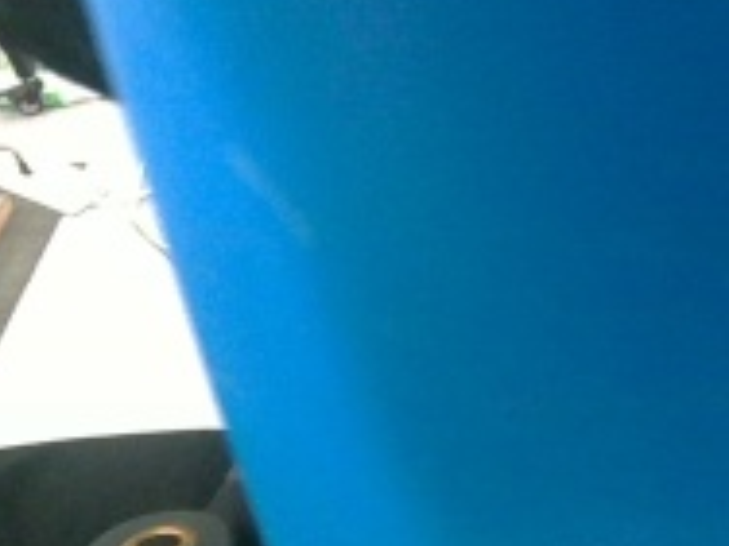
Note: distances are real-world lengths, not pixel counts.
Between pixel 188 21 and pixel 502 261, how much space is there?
0.72 inches

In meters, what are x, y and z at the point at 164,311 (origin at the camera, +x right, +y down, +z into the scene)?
(-0.376, 0.079, 1.740)

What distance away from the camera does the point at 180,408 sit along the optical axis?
1.51m

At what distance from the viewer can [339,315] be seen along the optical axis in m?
0.05

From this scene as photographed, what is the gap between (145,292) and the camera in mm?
1802

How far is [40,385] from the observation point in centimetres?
163.5

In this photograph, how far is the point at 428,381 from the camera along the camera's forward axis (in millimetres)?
46

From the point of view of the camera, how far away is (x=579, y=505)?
0.05m

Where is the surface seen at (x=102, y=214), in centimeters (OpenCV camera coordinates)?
(-58.2, -12.7, 209.3)

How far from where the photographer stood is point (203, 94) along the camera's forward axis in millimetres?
44

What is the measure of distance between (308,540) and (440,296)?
0.03 metres

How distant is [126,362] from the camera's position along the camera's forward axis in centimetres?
163.3

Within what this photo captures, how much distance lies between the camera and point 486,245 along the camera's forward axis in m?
0.04

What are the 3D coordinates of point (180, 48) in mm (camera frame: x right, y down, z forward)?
(-8, -11, 43)

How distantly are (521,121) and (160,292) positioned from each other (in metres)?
1.80

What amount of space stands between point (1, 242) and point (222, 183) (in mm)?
2165
